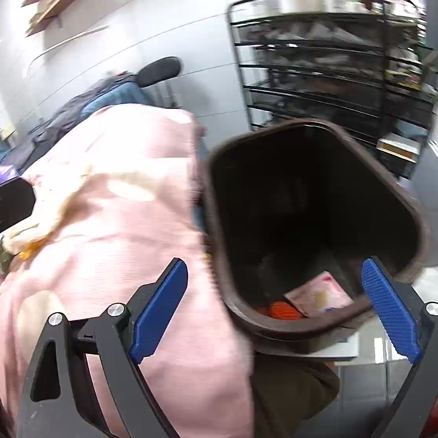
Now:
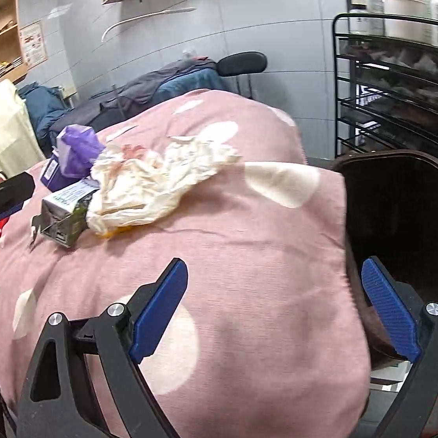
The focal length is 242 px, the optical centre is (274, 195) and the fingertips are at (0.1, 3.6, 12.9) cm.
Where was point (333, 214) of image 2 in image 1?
[180, 199]
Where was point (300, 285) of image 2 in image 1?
[146, 270]
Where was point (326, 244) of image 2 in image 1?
[182, 229]
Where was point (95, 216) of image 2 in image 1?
[7, 240]
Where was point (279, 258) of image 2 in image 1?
[124, 247]
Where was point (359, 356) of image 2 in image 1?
[222, 339]
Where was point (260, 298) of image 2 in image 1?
[105, 284]
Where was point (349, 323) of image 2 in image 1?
[209, 305]
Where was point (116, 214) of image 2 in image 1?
[20, 235]
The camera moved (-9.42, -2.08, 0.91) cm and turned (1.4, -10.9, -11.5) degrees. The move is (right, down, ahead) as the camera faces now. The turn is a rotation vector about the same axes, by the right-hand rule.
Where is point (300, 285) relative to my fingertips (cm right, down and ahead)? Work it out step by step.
Match in image 1: (146, 270)
Lens distortion: too large to triangulate
Depth ~ 16.3 cm
Right of the camera ~ 1.8 cm
Down from the camera ~ 6.3 cm
From the fingertips = (right, down, depth) - fingertips = (1.8, 6.3, 16.3) - (0.1, 3.6, 12.9) = (1.7, 2.7, 3.4) cm
If I closed now, would that point be between the fingertips? no
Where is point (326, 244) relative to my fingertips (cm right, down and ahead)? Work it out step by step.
Match in image 1: (182, 229)
Lens distortion: too large to triangulate
Depth ~ 20.9 cm
Right of the camera = (x - centre x) * depth / focal length = (326 - 274) * 20.9 / 242 = 4.5 cm
Down from the camera = (y - centre y) * depth / focal length = (244 - 195) * 20.9 / 242 = 4.2 cm
From the fingertips = (right, down, depth) - fingertips = (4.5, 4.2, 20.9) - (0.1, 3.6, 12.9) = (4.4, 0.6, 8.0) cm
If I closed now, would that point be between the fingertips? no
